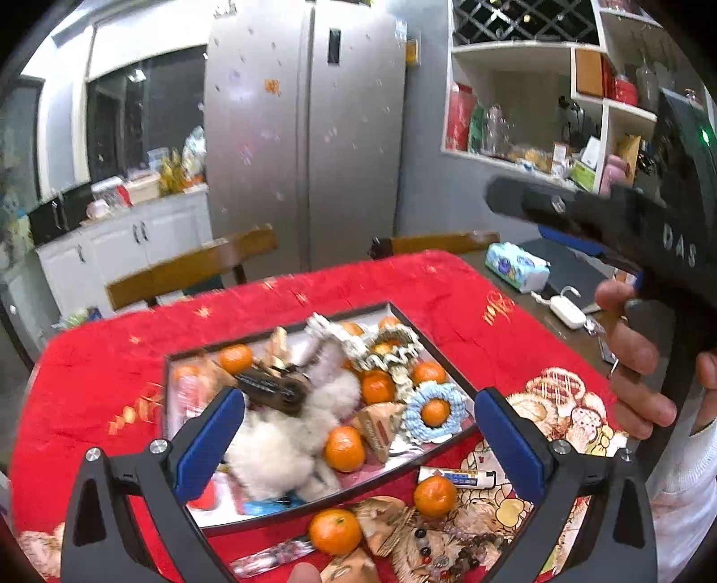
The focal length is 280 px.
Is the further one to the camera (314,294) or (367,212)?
(367,212)

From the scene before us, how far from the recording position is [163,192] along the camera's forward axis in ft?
3.903

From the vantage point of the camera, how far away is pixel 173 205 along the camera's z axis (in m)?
1.196

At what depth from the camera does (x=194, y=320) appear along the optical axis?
38.6 cm

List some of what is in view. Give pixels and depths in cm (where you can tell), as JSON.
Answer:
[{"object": "lighter", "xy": [462, 479], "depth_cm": 20.8}, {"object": "white charger", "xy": [567, 310], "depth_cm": 44.6}, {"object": "shallow tray", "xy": [188, 357], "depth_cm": 28.6}, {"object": "red cloth", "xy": [103, 368]}, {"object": "fridge", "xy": [309, 135], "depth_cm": 98.4}, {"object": "bead string", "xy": [453, 545]}]

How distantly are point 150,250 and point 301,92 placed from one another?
1.188m

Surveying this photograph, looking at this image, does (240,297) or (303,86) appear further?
(303,86)

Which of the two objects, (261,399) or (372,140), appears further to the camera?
(372,140)

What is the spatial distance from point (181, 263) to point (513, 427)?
74.9cm

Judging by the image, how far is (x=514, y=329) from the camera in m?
0.405

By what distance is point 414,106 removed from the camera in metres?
1.060

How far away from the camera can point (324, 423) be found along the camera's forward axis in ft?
0.705

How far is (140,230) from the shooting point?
3.784 ft

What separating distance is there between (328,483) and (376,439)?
0.057m

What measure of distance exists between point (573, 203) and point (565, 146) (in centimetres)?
93.1

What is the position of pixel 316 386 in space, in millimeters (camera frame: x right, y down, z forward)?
(-40, 73, 243)

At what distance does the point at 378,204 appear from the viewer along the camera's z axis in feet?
4.286

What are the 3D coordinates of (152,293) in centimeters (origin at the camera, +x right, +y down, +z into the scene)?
(-52.6, -3.6, 55.4)
